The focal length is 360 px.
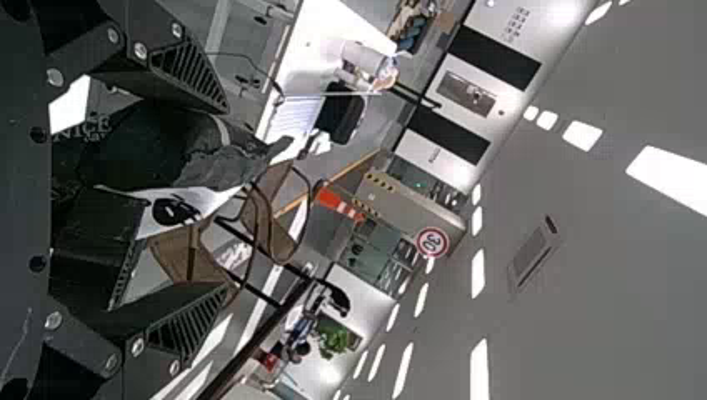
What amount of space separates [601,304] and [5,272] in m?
3.071

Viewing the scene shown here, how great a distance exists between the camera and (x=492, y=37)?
7964mm

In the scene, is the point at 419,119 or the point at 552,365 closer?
the point at 552,365

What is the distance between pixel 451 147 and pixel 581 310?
21.287 ft

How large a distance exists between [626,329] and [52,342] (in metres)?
2.785

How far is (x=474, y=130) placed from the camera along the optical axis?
28.063 feet

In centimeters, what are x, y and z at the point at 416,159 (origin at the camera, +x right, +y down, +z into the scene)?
(152.8, -96.6, 896.3)

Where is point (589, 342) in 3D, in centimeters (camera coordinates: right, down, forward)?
(156.9, 96.7, 238.8)

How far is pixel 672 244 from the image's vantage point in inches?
85.51

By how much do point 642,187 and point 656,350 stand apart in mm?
1393

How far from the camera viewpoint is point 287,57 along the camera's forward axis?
96.6 centimetres

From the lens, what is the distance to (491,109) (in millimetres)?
8346

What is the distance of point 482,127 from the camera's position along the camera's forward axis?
848.2 centimetres

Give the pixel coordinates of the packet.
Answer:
[150,145]

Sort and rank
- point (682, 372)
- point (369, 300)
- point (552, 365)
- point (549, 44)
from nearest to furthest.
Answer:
point (682, 372), point (552, 365), point (549, 44), point (369, 300)

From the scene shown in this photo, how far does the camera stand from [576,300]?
2.772 m

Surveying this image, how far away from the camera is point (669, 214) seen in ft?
7.636

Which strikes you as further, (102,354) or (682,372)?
(682,372)
